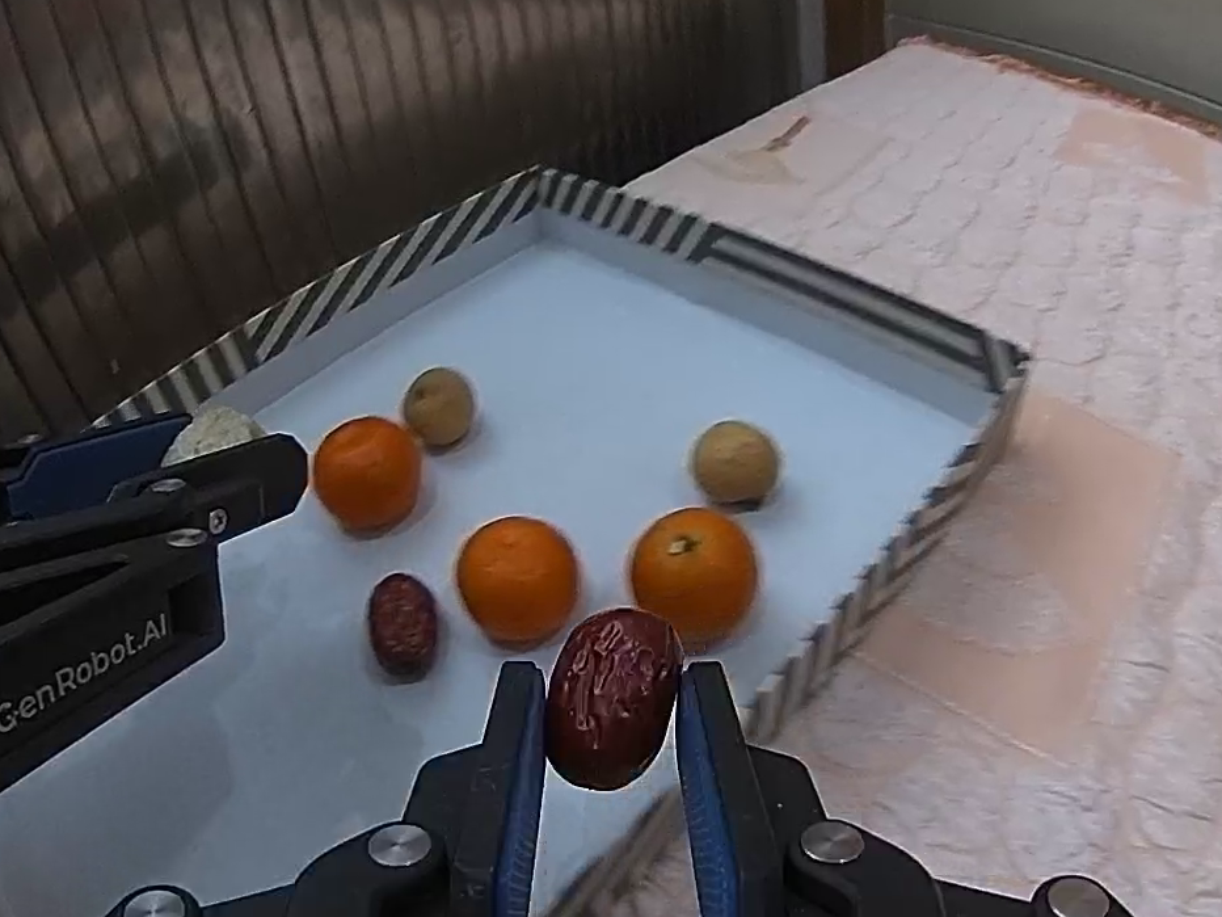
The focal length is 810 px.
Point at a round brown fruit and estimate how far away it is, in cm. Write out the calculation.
Position in the image: (622, 663)
Opposite edges: (587, 787), (632, 609)
Size in pixels = √((632 − 587)² + (787 − 609)²) = 184 px
Physical size ≈ 2.7 cm
Depth = focal length × physical size / size in pixels = 810 × 2.7 / 184 = 11.9 cm
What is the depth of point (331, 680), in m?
0.201
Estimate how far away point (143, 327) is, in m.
0.365
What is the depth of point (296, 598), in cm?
22.1
